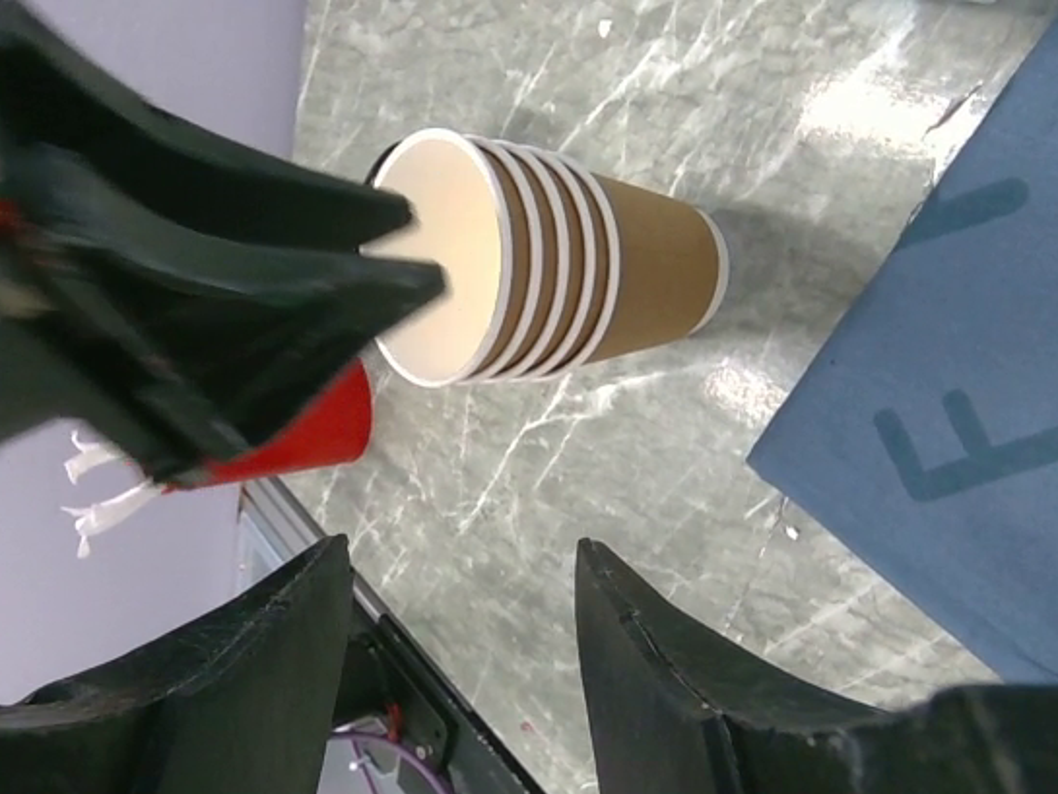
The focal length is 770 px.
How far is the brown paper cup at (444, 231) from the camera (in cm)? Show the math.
Actual size ≈ 8.3 cm
Edges: (434, 131), (460, 376)
Size in the image = √((460 - 434)² + (376 - 131)²) = 246 px
Depth = focal length × actual size / size in the image = 770 × 8.3 / 246 = 26.0 cm
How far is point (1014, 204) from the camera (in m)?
0.240
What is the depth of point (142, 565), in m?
0.790
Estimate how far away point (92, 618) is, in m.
0.781
